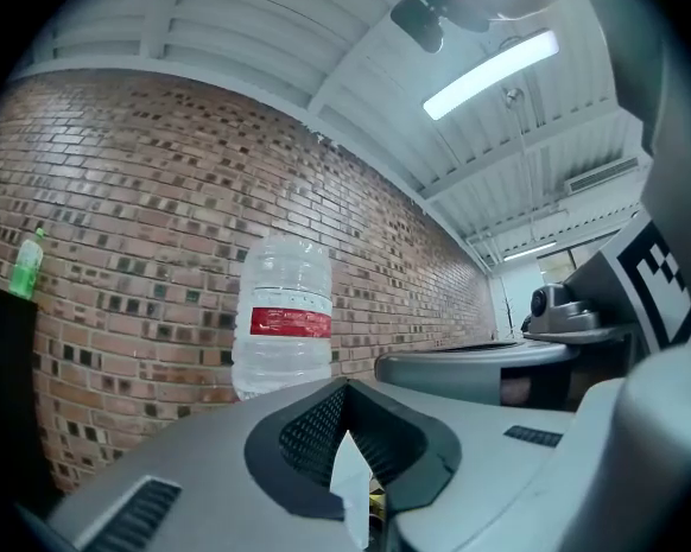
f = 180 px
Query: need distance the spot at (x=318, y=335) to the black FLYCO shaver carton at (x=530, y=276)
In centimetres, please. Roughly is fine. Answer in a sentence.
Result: I don't see any black FLYCO shaver carton in this image.
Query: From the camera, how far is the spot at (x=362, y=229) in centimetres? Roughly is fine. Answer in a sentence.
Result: In this image, the depth of the spot at (x=362, y=229) is roughly 109 centimetres.
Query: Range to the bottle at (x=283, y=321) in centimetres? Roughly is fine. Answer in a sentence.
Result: In camera coordinates, the bottle at (x=283, y=321) has a depth of 33 centimetres.
